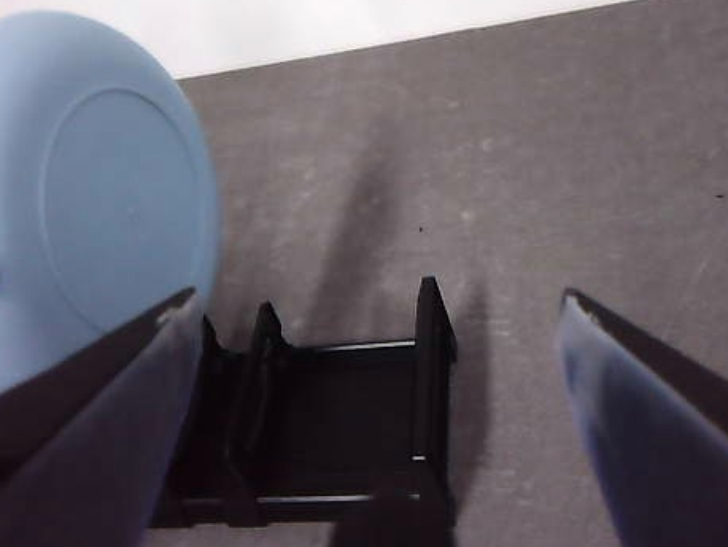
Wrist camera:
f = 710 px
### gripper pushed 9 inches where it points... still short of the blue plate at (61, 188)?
No

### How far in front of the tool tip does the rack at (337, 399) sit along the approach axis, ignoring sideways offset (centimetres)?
27.8

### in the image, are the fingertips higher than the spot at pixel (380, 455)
Yes

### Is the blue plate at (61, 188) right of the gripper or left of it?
left

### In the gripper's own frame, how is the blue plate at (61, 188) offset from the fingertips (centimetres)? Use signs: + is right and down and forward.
[-13.3, 4.4, 16.1]

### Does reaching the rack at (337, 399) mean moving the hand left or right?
left

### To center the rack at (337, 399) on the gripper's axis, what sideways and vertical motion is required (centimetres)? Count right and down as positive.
[-2.9, 24.7]

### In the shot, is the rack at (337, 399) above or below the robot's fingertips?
Below

